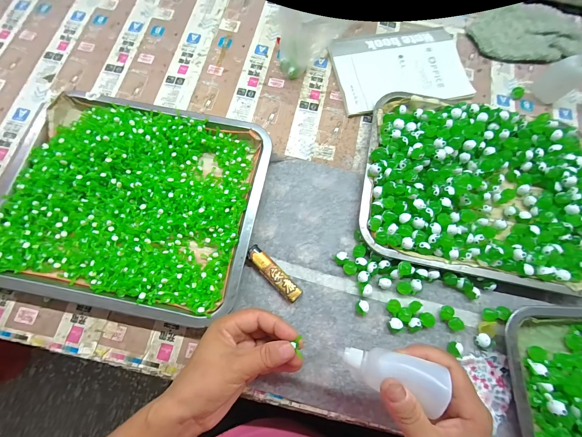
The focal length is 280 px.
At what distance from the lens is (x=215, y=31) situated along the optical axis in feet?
1.442

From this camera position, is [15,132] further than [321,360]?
Yes

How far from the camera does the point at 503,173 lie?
0.383m

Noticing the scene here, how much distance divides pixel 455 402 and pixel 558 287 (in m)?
0.215

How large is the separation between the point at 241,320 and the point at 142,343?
0.126 m

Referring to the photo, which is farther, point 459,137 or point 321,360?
point 459,137

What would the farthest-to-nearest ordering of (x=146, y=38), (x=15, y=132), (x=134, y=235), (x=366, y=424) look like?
(x=146, y=38), (x=15, y=132), (x=134, y=235), (x=366, y=424)

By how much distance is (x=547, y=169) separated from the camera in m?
0.363

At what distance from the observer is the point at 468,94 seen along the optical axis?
411 millimetres

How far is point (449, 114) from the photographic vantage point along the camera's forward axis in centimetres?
37.7

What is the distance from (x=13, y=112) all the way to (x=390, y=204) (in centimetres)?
54.2

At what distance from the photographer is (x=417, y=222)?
33.8cm

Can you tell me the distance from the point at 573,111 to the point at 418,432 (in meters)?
0.506

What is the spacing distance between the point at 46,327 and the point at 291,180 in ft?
1.101

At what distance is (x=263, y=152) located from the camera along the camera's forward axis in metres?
0.359

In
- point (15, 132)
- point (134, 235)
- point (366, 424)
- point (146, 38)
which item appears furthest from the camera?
point (146, 38)

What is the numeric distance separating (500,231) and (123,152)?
485 mm

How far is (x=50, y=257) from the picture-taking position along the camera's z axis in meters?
0.325

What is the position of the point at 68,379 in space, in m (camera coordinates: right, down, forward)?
(-0.727, 0.525, 0.898)

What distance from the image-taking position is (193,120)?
0.363 m

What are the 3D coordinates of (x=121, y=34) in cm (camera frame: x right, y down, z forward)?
(-26.9, -29.1, 43.5)

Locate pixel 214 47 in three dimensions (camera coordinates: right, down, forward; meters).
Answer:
(-0.120, -0.267, 0.431)
